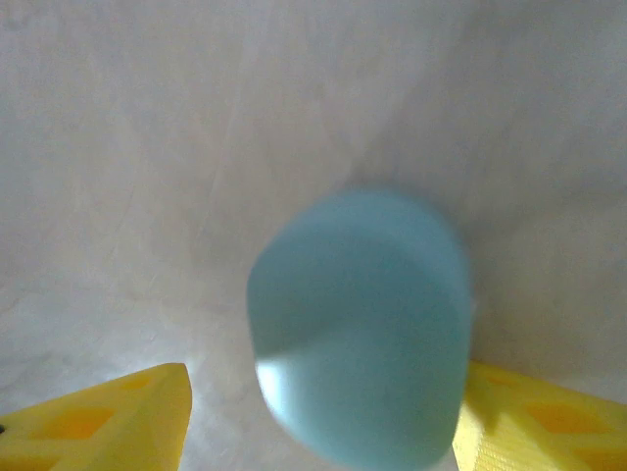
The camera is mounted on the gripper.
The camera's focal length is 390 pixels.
camera range to the surface at 432,378: 74 mm.
range the surface at 519,371 to the surface at 546,288: 22 mm.
the surface at 322,179 camera depth: 82 mm.
the surface at 322,179 to the surface at 356,57 straight line: 24 mm.
Distance (the surface at 432,378, the surface at 309,438): 32 mm.
the surface at 377,134 camera range: 73 mm.
estimated depth of the surface at 519,371: 85 mm.
depth to the surface at 546,288: 75 mm.
